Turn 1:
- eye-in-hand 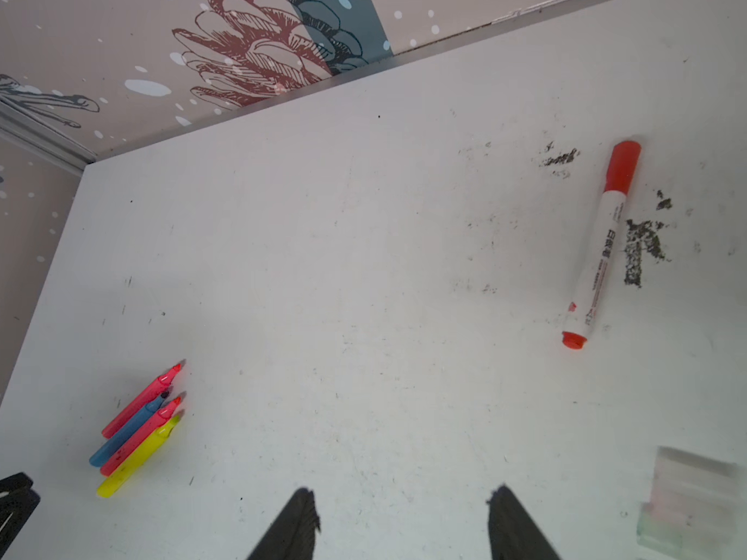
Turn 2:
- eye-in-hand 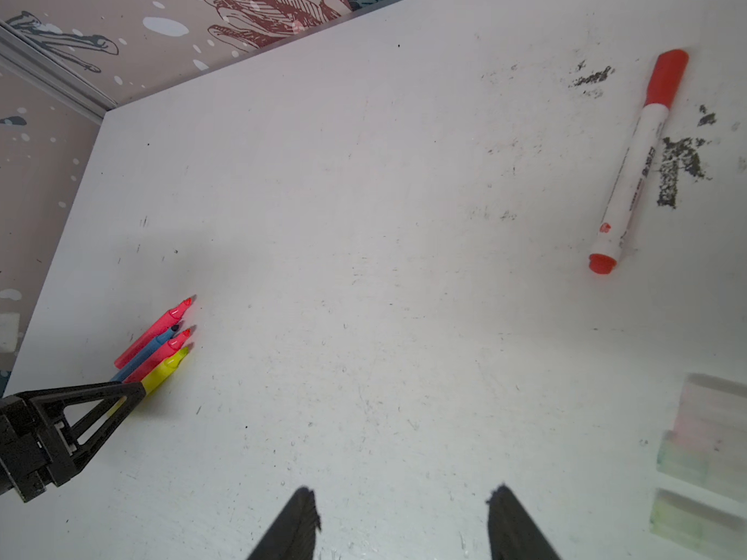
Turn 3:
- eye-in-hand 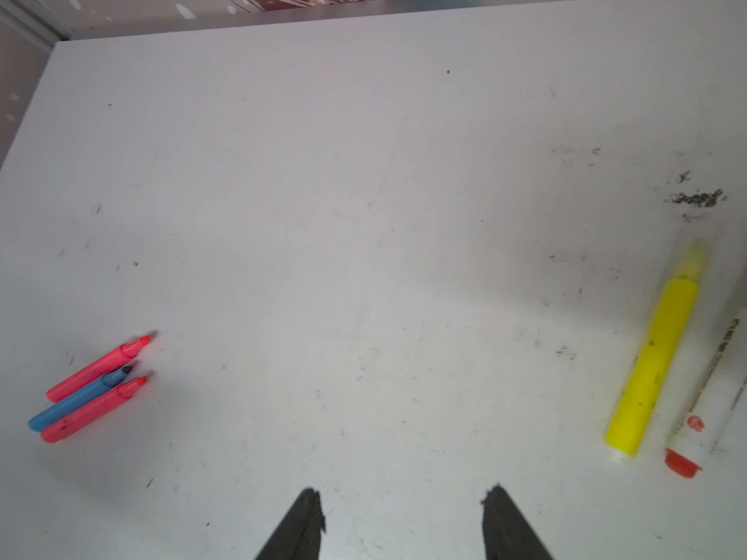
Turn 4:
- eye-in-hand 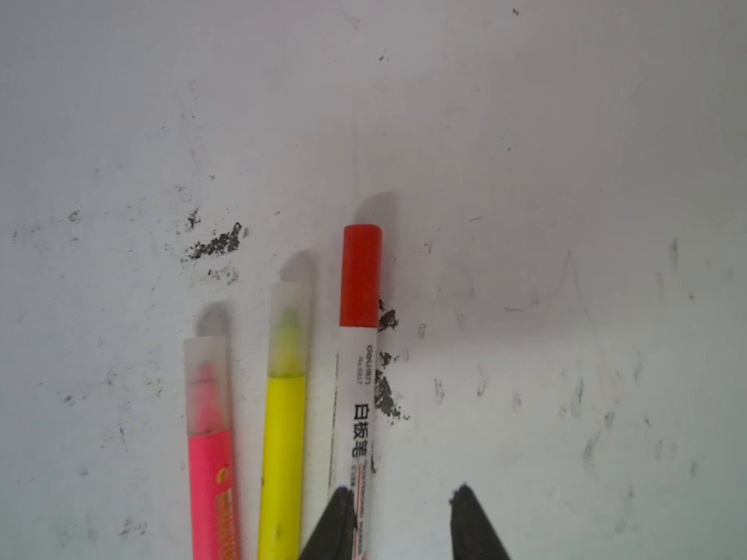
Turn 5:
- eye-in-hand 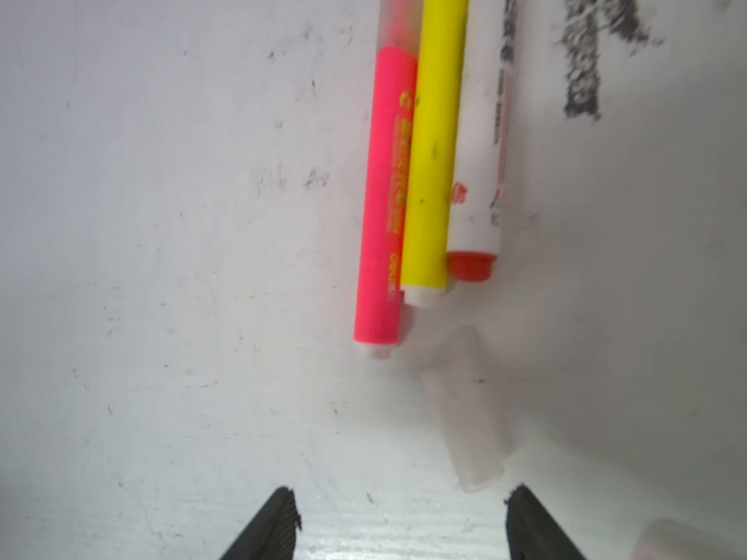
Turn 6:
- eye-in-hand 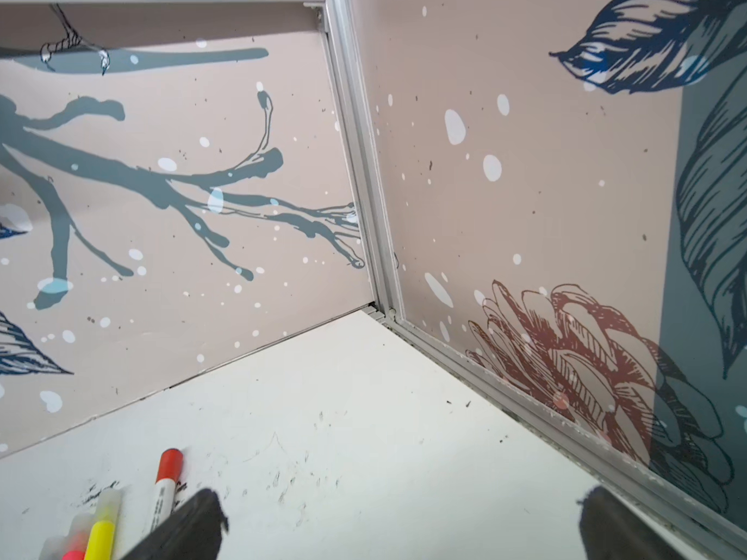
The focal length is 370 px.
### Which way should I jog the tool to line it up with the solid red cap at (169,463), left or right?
Left, no doubt.

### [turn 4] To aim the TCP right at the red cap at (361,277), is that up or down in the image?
Head up to aim at the red cap at (361,277).

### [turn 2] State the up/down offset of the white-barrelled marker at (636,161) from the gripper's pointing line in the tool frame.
You need 5.5 cm up.

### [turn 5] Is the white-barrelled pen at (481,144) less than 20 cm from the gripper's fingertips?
yes

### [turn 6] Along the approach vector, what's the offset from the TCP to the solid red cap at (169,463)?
Estimated 17.4 cm.

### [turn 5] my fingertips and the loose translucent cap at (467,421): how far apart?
Around 3.8 cm, I'd say.

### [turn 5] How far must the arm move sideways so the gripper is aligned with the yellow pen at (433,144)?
I'd say 1.1 cm right.

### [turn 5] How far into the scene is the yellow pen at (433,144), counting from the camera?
About 11.5 cm.

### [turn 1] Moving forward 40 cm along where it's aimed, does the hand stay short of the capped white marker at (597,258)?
no

